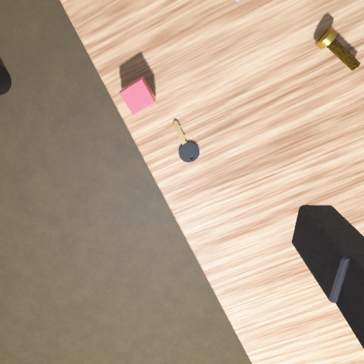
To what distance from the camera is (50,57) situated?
0.847 metres

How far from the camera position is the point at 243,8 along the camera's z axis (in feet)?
0.981

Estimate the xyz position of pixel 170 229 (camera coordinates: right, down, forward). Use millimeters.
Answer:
(-41, 173, 1118)

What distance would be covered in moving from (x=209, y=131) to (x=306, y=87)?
4.40 inches

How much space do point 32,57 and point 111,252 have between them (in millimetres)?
707

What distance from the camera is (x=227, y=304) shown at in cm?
46.0

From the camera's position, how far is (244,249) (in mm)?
419

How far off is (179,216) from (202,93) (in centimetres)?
15.4

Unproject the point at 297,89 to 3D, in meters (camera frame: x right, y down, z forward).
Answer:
(0.123, -0.098, 0.336)

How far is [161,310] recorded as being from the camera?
1.282 m

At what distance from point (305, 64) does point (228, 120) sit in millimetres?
94

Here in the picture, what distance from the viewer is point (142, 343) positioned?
1357mm

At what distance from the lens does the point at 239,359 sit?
1.440 m

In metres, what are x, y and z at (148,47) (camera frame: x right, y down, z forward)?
(-0.034, -0.135, 0.306)

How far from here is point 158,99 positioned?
0.328 meters

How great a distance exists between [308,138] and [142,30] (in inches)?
8.51

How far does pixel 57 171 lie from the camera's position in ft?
3.252
